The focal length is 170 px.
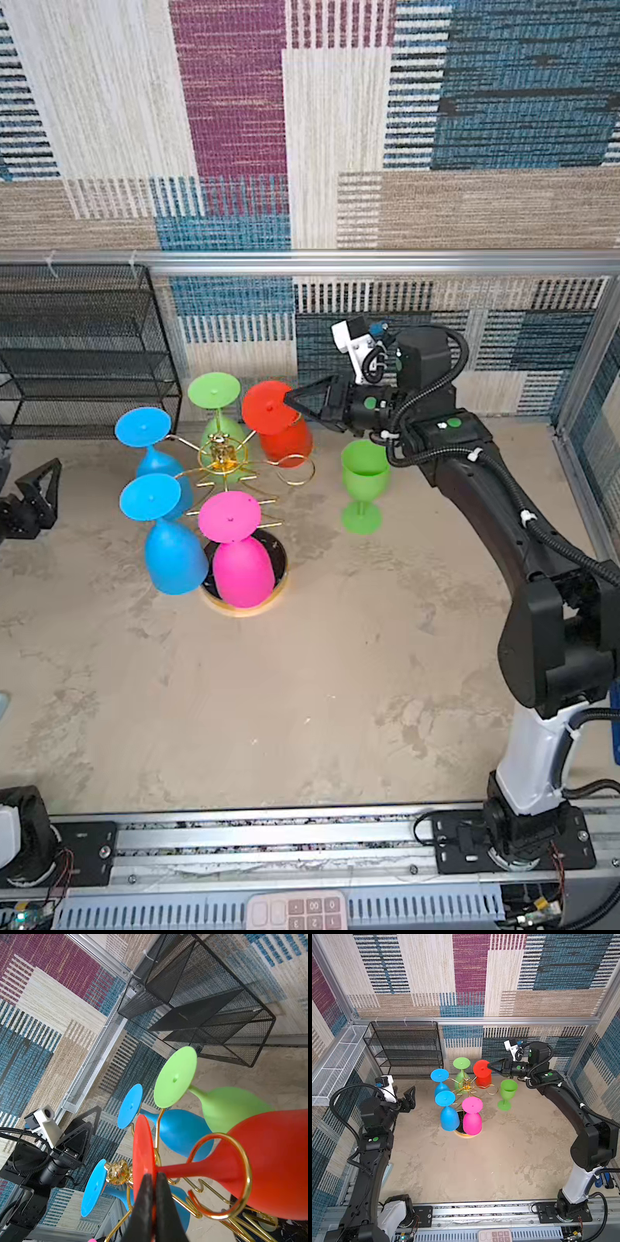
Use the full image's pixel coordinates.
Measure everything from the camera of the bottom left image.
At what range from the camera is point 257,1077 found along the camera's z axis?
1.555ft

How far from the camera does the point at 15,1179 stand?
15.01 inches

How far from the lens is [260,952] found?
317mm

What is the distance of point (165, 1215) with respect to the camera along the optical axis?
6.6cm

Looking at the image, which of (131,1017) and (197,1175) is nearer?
(197,1175)

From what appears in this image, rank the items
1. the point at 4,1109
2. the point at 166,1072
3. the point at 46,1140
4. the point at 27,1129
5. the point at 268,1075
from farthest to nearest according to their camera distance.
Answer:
the point at 4,1109 → the point at 268,1075 → the point at 46,1140 → the point at 27,1129 → the point at 166,1072

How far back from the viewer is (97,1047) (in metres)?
0.650

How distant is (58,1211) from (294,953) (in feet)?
3.570

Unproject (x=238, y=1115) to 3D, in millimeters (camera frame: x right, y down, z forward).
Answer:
(104, 32, 215)

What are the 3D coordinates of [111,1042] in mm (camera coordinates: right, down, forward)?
(-150, -150, 618)

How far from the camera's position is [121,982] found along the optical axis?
0.659 m

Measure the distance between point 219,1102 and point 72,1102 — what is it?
580 mm

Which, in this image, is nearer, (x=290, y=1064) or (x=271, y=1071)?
(x=290, y=1064)

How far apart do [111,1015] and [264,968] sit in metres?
0.481

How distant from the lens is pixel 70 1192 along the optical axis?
2.518ft

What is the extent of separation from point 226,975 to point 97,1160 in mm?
795

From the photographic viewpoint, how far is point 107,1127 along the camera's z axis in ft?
2.516

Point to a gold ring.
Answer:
(219, 1135)
